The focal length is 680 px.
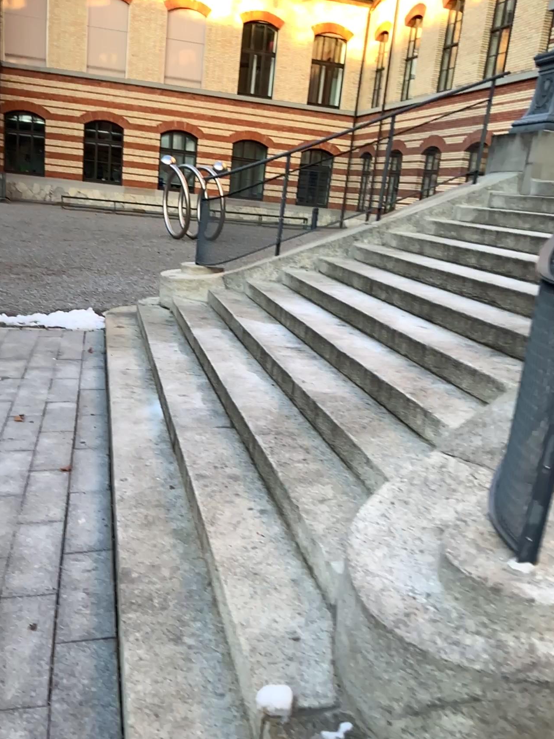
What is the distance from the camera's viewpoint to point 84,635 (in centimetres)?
238

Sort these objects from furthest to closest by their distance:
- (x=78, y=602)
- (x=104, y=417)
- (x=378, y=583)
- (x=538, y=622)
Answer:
(x=104, y=417)
(x=78, y=602)
(x=378, y=583)
(x=538, y=622)

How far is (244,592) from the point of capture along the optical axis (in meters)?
2.24

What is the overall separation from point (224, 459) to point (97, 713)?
4.58 ft

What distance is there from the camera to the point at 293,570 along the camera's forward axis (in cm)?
238

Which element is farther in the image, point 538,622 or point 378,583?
point 378,583

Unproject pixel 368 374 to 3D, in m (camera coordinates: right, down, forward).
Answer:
(0.49, 0.03, 3.64)

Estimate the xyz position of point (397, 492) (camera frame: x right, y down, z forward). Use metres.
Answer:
(0.40, 0.40, 2.25)

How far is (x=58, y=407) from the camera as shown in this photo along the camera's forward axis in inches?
181

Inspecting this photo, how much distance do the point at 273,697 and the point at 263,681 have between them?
0.63ft

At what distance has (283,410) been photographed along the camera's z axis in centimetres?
362

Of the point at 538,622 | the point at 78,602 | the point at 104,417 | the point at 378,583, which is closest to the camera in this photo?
the point at 538,622

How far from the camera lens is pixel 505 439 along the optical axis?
1.86 metres

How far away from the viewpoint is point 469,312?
3906 mm

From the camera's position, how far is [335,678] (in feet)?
6.10

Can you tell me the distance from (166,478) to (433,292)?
226cm

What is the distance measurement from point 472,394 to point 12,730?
2215 millimetres

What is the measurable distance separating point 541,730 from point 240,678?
2.80 ft

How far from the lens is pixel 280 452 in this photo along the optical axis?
306 centimetres

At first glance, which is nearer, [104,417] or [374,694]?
[374,694]

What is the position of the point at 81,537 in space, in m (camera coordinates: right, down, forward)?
(-0.87, 0.75, 3.02)

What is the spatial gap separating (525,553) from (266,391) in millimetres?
2329

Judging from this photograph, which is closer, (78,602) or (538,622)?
(538,622)
